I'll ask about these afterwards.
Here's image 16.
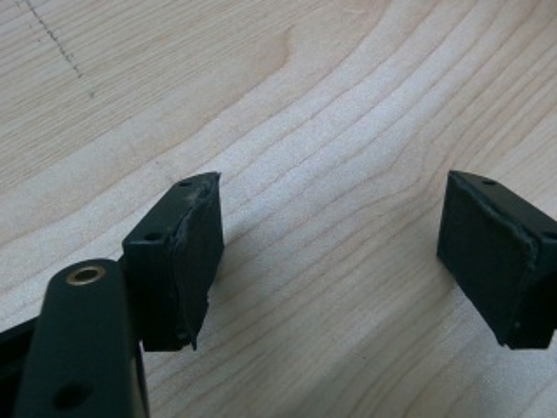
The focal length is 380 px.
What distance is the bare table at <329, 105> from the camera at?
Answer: 4.9 inches
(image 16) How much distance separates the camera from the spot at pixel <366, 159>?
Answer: 4.5 inches
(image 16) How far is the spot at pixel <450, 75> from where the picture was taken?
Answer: 4.9 inches
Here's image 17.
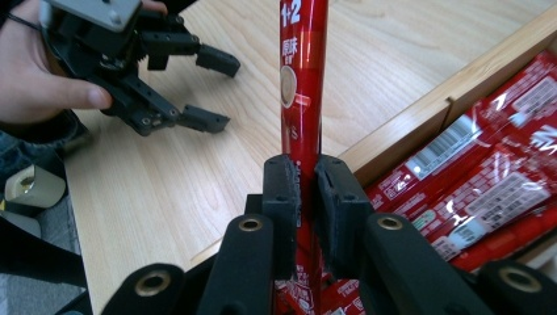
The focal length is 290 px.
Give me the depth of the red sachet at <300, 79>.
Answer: 3.4 inches
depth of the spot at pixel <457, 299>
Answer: 1.9 inches
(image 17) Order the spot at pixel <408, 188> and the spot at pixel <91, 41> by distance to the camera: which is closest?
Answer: the spot at pixel <408, 188>
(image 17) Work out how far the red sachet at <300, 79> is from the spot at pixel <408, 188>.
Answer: 3.2 inches
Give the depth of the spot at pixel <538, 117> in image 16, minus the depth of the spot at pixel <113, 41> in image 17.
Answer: -3.1 inches
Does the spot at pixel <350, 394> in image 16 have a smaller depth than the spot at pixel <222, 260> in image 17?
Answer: no
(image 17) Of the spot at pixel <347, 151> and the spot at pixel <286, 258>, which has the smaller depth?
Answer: the spot at pixel <286, 258>
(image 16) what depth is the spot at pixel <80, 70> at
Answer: 5.5 inches
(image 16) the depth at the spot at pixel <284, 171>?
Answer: 4.6 inches
